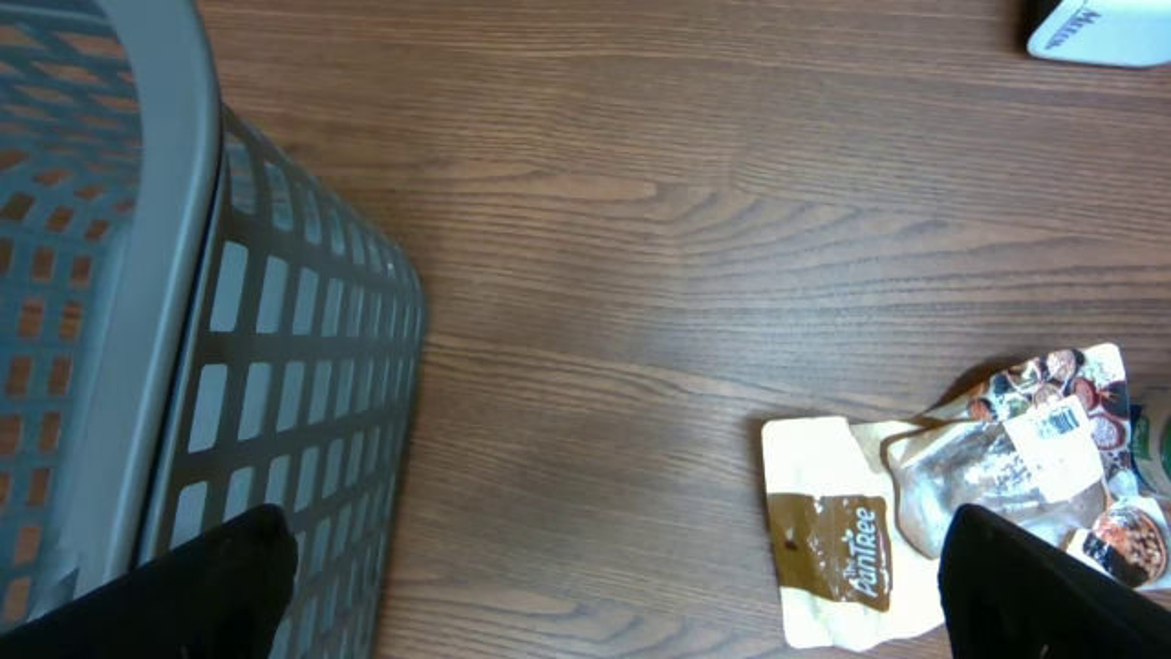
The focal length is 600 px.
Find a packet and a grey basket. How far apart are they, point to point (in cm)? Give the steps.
Packet: pixel (1018, 449), depth: about 33.3 cm
Grey basket: pixel (213, 312), depth: about 16.5 cm
Difference in the image plane: about 35.6 cm
Depth difference = 33.3 - 16.5 = 16.8 cm
Straight-line distance = sqrt(difference in the image plane^2 + depth difference^2) = sqrt(35.6^2 + 16.8^2) = 39.4 cm
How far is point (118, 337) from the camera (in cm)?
13.6
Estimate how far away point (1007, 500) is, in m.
0.338
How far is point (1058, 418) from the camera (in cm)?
32.8
